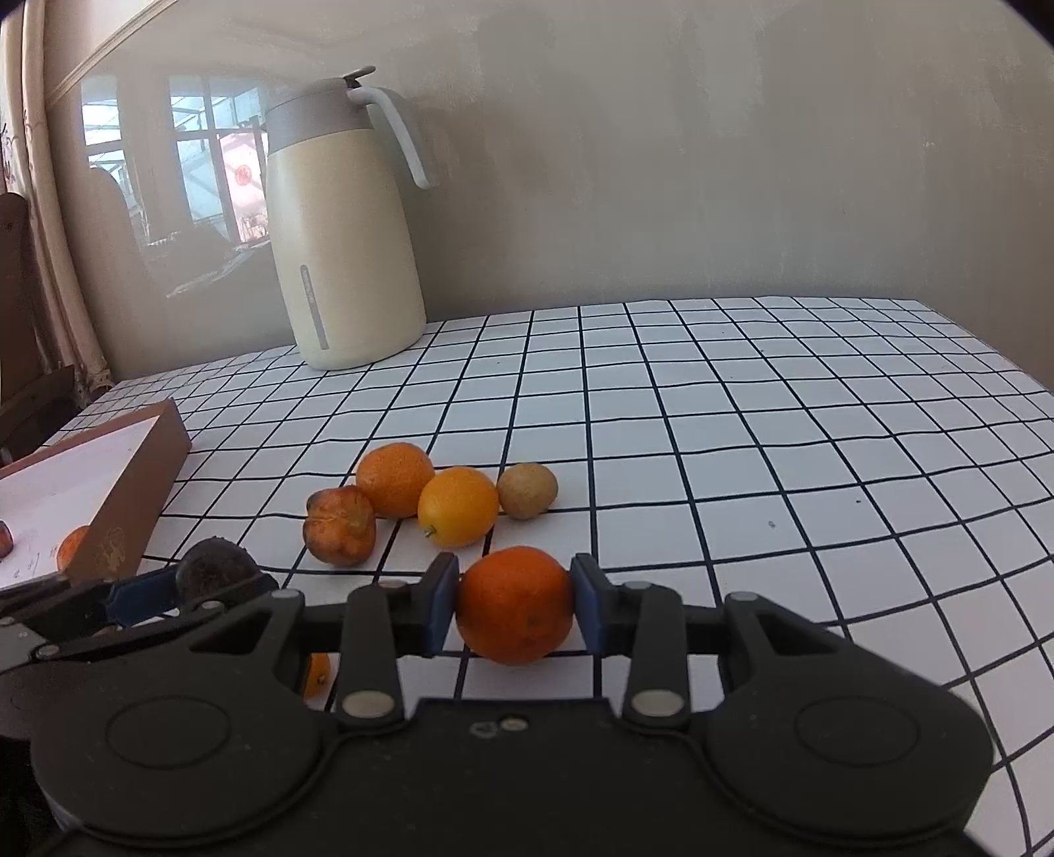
- Judging by the image, how wide do you think the small tan fruit at (528, 489) is?
[1] 1.1 inches [2] 0.6 inches
- [1]
- distance from camera to the orange at (518, 596)?
[1] 1.0 inches [2] 2.1 inches [3] 4.7 inches [4] 10.2 inches
- [3]
